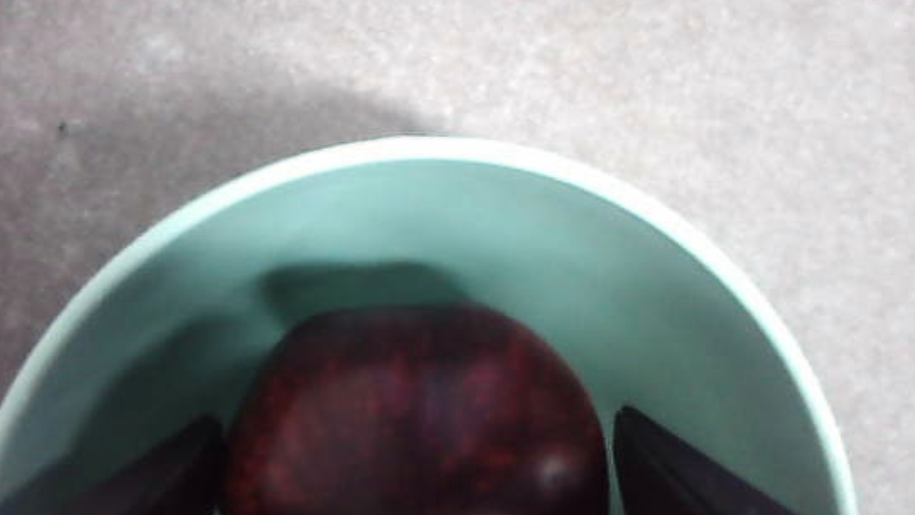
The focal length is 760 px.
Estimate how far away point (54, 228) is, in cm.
15.5
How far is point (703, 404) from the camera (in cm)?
12.8
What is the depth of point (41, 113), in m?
0.156
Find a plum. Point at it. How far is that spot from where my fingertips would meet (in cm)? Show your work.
Where the fingertips would meet: pixel (427, 433), depth ≈ 12.3 cm
Plum: pixel (414, 493), depth ≈ 9.5 cm
Ahead = object depth - fingertip depth = 9.5 - 12.3 = -2.8 cm
Right of the fingertips ≈ -0.2 cm
Down from the fingertips ≈ 0.1 cm
Distance = √(ahead² + right² + down²) = √((-2.8)² + (-0.2)² + 0.1²) = 2.8 cm
